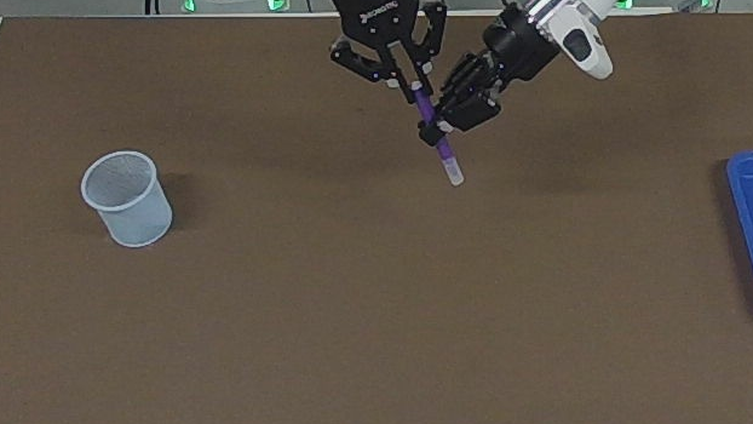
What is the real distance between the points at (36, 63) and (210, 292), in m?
0.520
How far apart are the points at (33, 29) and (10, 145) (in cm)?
23.7
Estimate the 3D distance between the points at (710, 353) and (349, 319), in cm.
44.9
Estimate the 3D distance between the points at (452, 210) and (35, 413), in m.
0.556
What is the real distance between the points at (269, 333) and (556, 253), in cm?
38.3
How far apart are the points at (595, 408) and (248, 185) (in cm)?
54.9
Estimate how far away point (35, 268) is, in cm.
96.6
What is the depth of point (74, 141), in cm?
108.3
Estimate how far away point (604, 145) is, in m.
1.099
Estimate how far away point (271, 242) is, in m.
0.995
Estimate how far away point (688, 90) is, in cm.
115.9
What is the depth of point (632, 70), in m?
1.183
